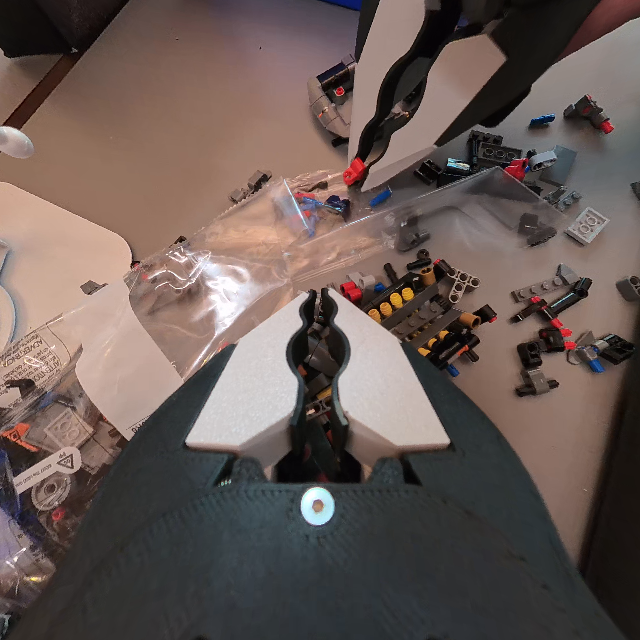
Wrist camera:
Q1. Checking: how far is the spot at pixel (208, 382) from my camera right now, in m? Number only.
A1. 0.080

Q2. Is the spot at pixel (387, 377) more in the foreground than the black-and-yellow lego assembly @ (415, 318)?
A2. Yes

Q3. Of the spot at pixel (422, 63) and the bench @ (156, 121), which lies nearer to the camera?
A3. spot at pixel (422, 63)

